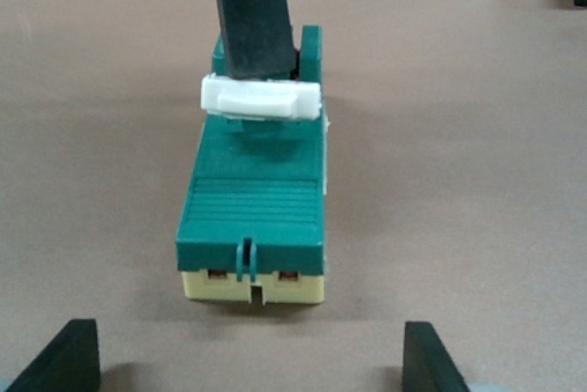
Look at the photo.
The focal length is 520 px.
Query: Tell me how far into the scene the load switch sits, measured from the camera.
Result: The load switch appears at a camera distance of 15.7 cm.
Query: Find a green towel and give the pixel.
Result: I can't spot any green towel.
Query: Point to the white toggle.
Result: 258,98
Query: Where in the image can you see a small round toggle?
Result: I can't find the small round toggle in this picture.
